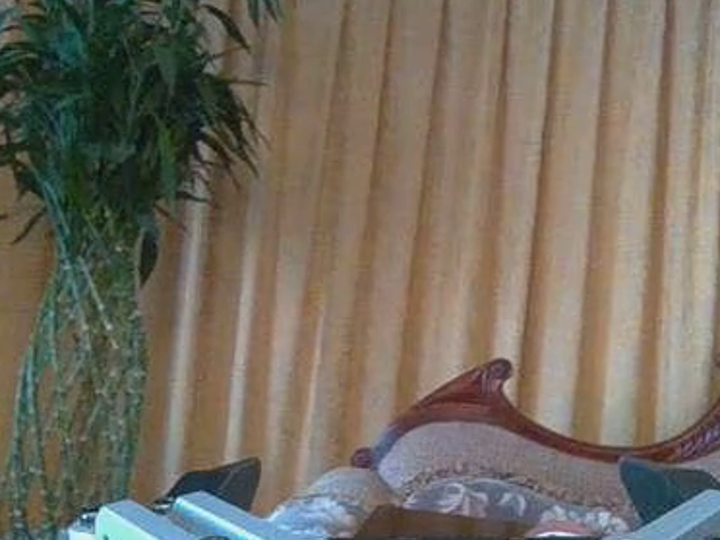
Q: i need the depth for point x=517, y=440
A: 181.2 centimeters
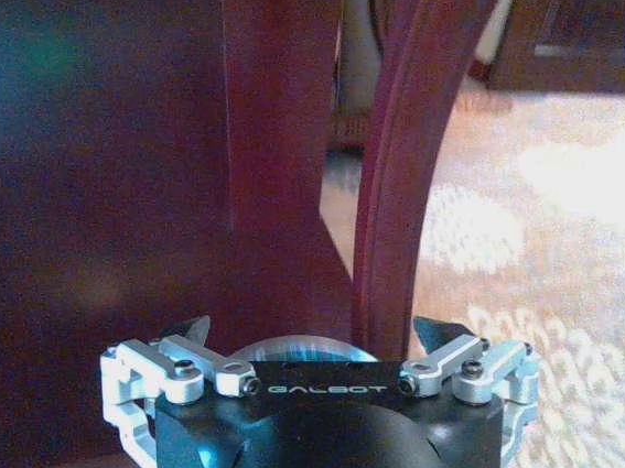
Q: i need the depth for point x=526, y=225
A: 105.6 centimeters
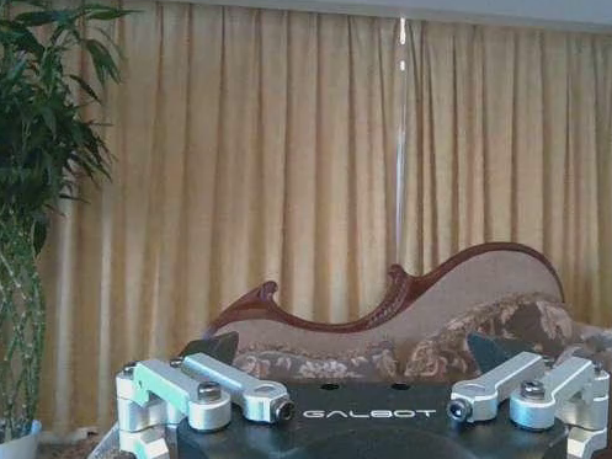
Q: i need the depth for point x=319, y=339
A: 205.3 centimeters
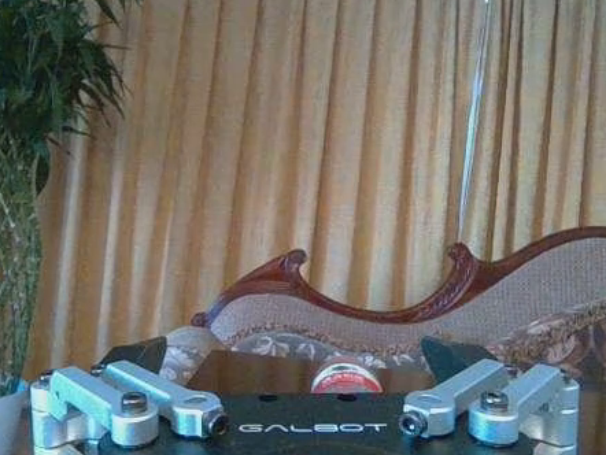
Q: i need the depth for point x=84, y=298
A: 239.0 centimeters
